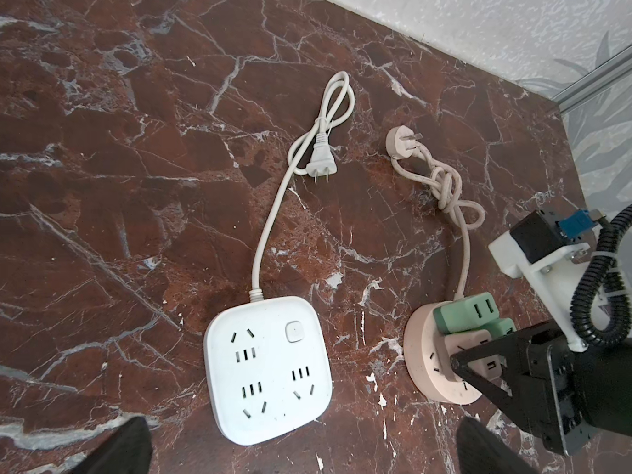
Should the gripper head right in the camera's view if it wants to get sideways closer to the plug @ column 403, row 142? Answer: Yes.
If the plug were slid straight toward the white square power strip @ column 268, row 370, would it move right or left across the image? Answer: Left.
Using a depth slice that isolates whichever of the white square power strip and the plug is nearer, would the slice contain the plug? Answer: No.
